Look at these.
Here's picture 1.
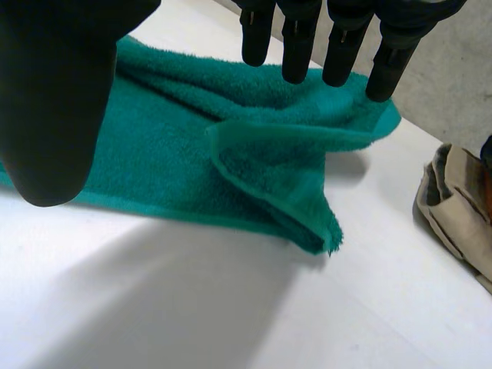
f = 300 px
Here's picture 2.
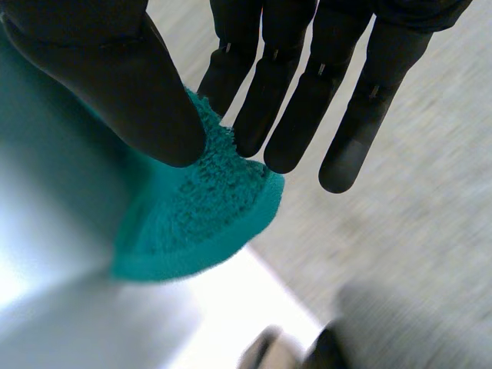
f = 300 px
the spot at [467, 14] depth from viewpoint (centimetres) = 42.4
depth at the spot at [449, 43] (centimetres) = 43.5
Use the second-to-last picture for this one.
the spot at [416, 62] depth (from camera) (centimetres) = 66.2
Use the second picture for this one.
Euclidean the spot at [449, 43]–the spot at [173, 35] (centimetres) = 45.0
